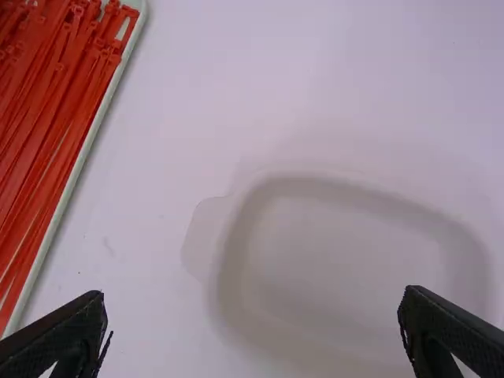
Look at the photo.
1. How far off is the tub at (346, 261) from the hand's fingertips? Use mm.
173 mm
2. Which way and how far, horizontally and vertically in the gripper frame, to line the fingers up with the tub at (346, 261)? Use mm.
right by 74 mm, then down by 86 mm
